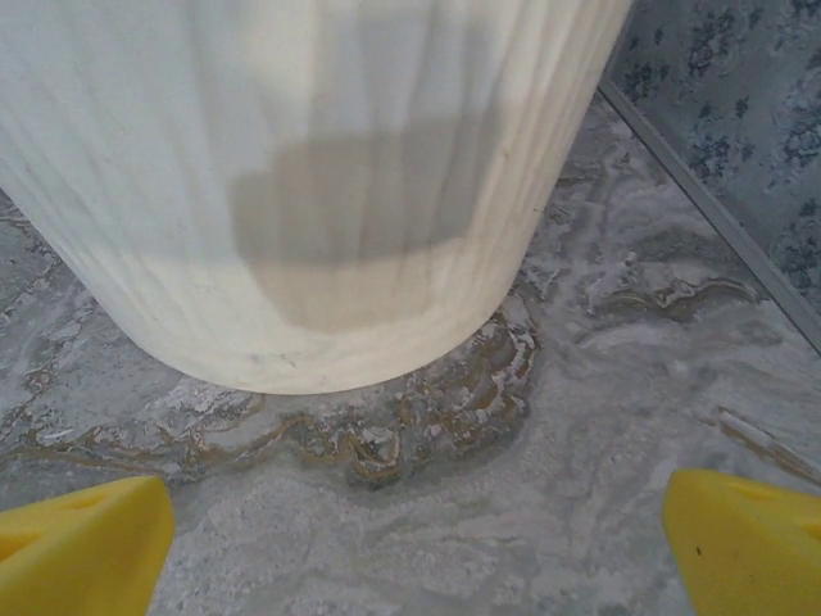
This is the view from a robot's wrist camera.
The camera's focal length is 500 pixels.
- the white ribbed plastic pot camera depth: 11.7 cm
